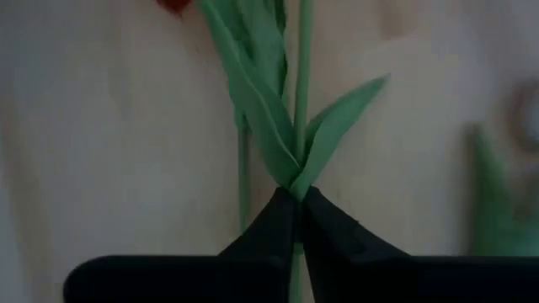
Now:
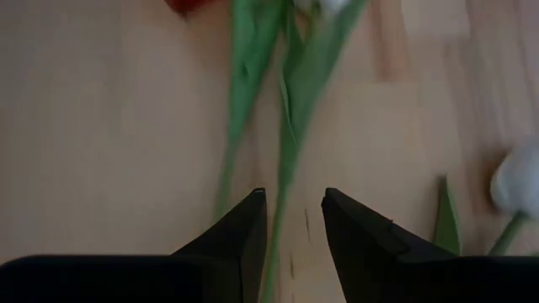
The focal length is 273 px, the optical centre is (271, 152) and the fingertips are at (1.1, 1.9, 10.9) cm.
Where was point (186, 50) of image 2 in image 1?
[186, 49]
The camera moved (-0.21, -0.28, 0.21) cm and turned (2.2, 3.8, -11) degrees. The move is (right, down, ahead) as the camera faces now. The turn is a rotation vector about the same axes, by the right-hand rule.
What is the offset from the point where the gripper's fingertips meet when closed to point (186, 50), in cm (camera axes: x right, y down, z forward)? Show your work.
Match in image 1: (186, 49)
Lens distortion: small
Without the rotation = (186, 49) rotated by (-2.2, -3.8, 11) degrees = (188, 43)
Shift in y = 43 − 50 = -7 px, too small to triangulate
Depth ≈ 14.6 cm
Right of the camera = (x − centre x) × depth ÷ focal length = (186 − 271) × 14.6 ÷ 273 = -4.5 cm
Down from the camera = (y − centre y) × depth ÷ focal length = (50 − 152) × 14.6 ÷ 273 = -5.5 cm
Offset = (right, down, depth) − fingertips = (-4.5, -5.5, 14.6) − (1.1, 1.9, 10.9) = (-5.6, -7.4, 3.7) cm
Between the fingers? no
